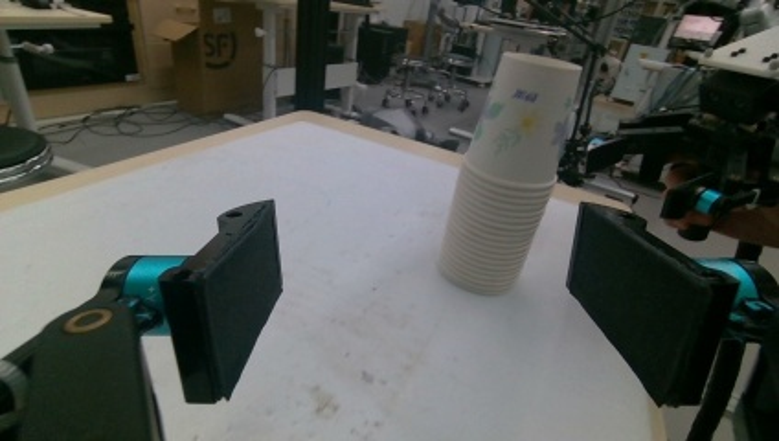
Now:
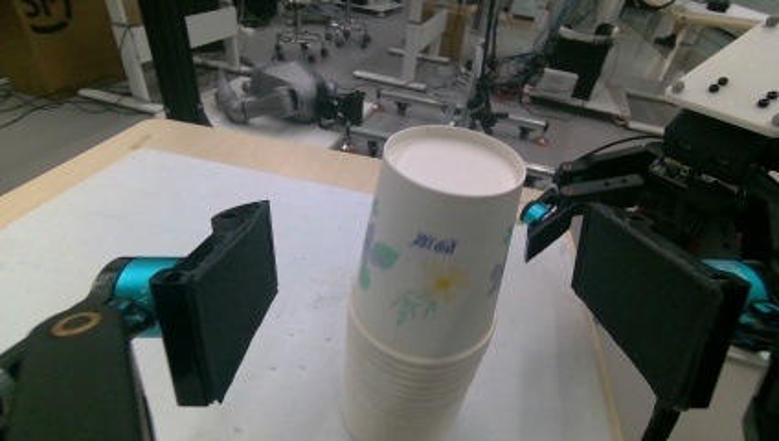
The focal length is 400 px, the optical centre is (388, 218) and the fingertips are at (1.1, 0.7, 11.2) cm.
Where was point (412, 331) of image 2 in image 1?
[503, 159]
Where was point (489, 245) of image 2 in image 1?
[557, 104]
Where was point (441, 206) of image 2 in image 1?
[531, 73]
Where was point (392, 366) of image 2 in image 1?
[486, 189]
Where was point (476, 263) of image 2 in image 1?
[548, 113]
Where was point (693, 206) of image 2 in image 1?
[718, 145]
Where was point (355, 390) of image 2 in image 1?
[454, 224]
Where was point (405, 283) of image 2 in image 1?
[504, 125]
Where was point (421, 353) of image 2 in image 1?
[507, 177]
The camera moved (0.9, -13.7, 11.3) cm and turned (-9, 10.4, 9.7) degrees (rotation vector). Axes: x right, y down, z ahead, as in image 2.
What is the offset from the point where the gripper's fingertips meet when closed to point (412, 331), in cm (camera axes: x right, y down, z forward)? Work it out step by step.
Same point in image 1: (503, 159)
Lens distortion: small
With the camera's turn undone = (503, 159) rotated by (9, -10.4, -9.7) degrees = (414, 83)
Shift in y = 83 - 331 = -248 px
Pixels from centre = 83 - 218 = -135 px
Depth = (focal length * move down - pixels from centre * move ahead) / shift = (400 * (-13.7) - (-135) * 11.3) / (-248) = (-5480 - (-1525.5)) / (-248) = -3954.5 / (-248) = 15.9 cm
Right of the camera = (x - centre x) * depth / focal length = (412 - 388) * 15.9 / 400 = 1.0 cm
Down from the camera = (y - centre y) * depth / focal length = (331 - 218) * 15.9 / 400 = 4.5 cm
Offset = (right, down, depth) - fingertips = (1.0, 4.5, 15.9) - (1.1, 0.7, 11.2) = (-0.1, 3.8, 4.7) cm
Is that point where the fingertips would close? no
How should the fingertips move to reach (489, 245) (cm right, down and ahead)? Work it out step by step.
Same point in image 1: (557, 104)
Lens distortion: small
With the camera's turn undone = (557, 104) rotated by (9, -10.4, -9.7) degrees = (458, 19)
Shift in y = 19 - 245 = -226 px
Pixels from centre = 19 - 218 = -199 px
Depth = (focal length * move down - pixels from centre * move ahead) / shift = (400 * (-13.7) - (-199) * 11.3) / (-226) = (-5480 - (-2248.7)) / (-226) = -3231.3 / (-226) = 14.3 cm
Right of the camera = (x - centre x) * depth / focal length = (489 - 388) * 14.3 / 400 = 3.6 cm
Down from the camera = (y - centre y) * depth / focal length = (245 - 218) * 14.3 / 400 = 1.0 cm
Offset = (right, down, depth) - fingertips = (3.6, 1.0, 14.3) - (1.1, 0.7, 11.2) = (2.5, 0.3, 3.1) cm
Is that point where the fingertips would close? no
